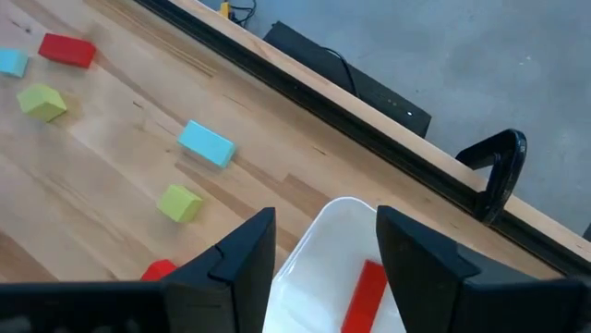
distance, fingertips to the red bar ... 231 mm
